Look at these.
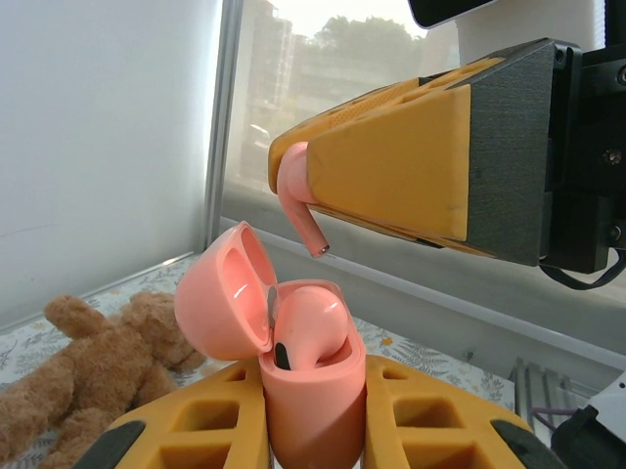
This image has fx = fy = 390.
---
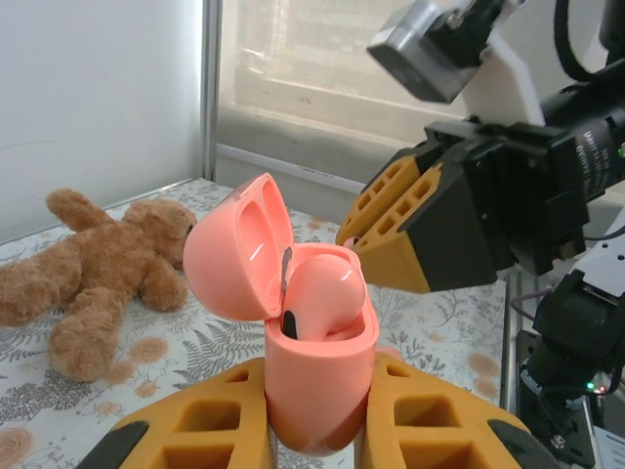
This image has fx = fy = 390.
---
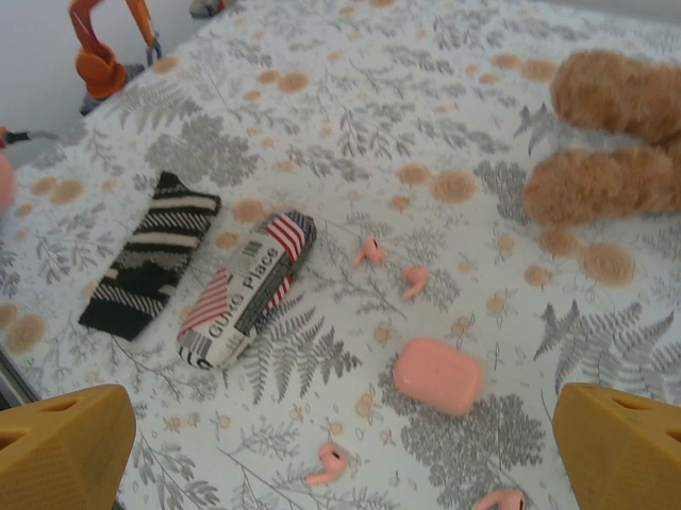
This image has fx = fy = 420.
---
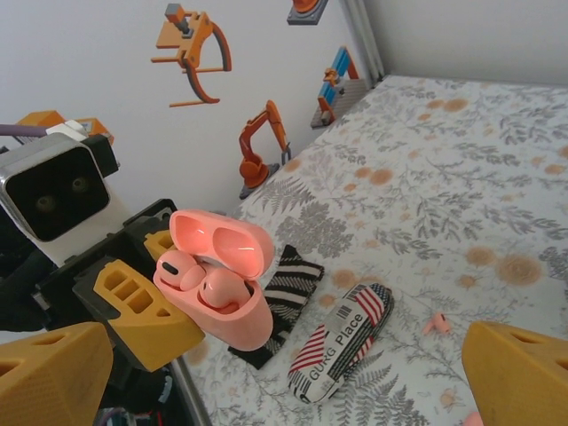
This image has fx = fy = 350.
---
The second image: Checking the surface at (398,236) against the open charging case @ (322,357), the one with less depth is the open charging case @ (322,357).
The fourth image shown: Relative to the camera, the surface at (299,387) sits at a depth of 38.2 centimeters.
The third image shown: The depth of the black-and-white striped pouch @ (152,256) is 40.7 centimeters.
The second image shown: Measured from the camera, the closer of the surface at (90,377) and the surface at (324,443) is the surface at (324,443).
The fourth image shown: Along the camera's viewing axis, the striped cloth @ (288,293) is 49.9 centimeters out.
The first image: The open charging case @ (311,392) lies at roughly 6.8 centimeters from the camera.
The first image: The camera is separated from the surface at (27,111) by 56.3 centimeters.
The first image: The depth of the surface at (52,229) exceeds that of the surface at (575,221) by 53.7 centimeters.
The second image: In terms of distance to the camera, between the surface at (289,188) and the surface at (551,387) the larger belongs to the surface at (289,188).
